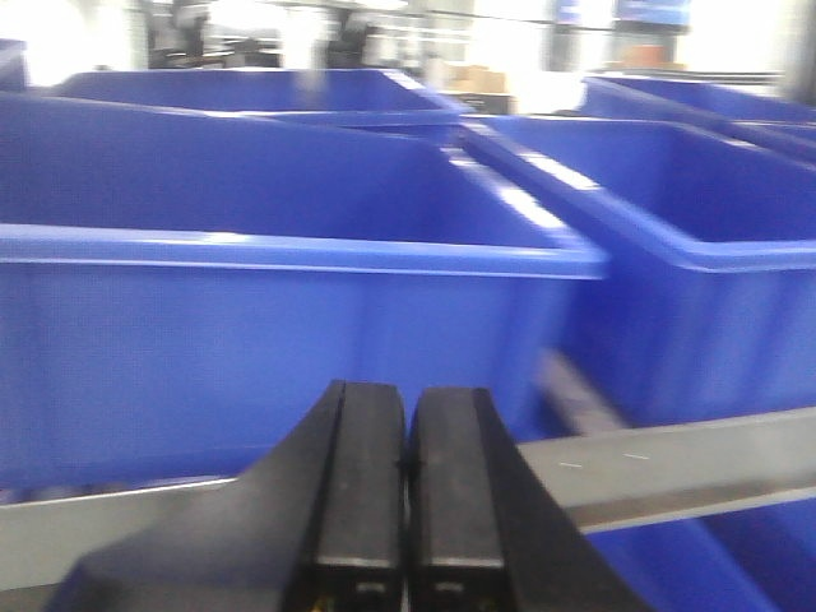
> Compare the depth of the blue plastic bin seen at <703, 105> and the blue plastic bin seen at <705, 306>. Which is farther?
blue plastic bin seen at <703, 105>
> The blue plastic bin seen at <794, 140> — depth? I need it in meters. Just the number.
0.896
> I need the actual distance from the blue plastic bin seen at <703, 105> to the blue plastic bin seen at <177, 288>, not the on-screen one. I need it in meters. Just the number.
1.372
